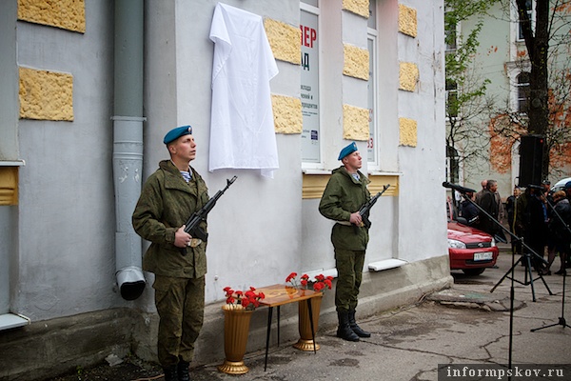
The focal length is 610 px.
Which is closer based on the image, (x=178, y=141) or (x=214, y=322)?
(x=178, y=141)

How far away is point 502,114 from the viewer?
786 inches

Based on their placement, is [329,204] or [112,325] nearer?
[112,325]

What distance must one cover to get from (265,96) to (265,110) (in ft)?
0.46

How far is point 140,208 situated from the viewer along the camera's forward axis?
476cm

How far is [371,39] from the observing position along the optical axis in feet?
30.3

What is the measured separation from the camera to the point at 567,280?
40.2 feet

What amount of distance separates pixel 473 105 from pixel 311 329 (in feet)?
66.9

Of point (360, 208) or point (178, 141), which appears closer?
point (178, 141)

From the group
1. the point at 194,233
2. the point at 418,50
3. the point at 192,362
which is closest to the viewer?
the point at 194,233

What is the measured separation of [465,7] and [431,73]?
43.8ft

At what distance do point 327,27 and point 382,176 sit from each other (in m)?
2.28

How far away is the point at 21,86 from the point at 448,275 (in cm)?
748

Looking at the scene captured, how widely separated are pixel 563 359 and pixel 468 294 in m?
3.36

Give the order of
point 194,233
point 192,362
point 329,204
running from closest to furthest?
point 194,233, point 192,362, point 329,204

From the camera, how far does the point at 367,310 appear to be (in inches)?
320

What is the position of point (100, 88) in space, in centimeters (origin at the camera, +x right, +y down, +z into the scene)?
(-167, -92, 550)

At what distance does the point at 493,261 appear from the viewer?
12297 millimetres

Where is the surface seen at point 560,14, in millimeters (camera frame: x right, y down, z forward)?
(10597, -6777, 23531)

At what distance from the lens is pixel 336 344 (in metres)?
6.78

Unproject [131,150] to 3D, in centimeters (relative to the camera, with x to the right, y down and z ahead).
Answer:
(-137, -36, 545)

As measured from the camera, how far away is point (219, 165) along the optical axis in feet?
19.2

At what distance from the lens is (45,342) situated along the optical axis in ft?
16.5
